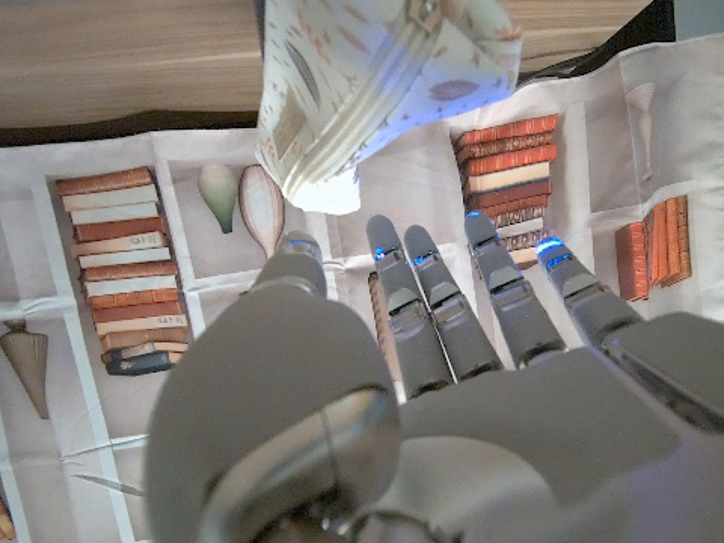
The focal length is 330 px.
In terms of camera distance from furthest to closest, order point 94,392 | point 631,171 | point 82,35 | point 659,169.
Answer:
point 94,392 > point 659,169 > point 631,171 > point 82,35

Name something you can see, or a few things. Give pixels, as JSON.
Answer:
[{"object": "pen bag", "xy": [386, 76]}]

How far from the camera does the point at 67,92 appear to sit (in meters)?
0.418

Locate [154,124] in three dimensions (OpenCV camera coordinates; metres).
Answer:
(-0.275, -0.181, 0.499)

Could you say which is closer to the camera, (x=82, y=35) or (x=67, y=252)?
(x=82, y=35)

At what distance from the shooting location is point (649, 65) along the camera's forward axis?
0.410m

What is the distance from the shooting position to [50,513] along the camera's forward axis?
54.3 centimetres

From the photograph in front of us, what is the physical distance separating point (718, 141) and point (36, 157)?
36.89 inches

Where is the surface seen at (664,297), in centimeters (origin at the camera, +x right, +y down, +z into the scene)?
(49.7, 4.0, 49.2)

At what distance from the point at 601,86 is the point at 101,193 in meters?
0.676

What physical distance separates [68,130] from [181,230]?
19.3 cm

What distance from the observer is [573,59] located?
0.406m

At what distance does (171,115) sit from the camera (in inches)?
19.19

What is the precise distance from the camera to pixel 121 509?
21.07 inches

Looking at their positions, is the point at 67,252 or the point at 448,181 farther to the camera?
the point at 67,252

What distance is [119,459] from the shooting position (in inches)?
20.83

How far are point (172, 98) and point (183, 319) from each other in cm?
26.1

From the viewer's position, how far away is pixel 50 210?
19.65 inches
